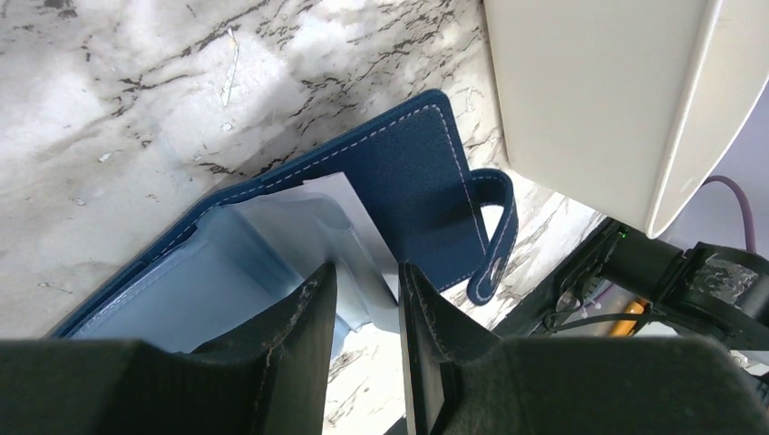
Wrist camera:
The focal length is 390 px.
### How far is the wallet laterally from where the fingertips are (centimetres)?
About 1.1 cm to the right.

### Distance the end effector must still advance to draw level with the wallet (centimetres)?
1.2 cm along the approach axis.

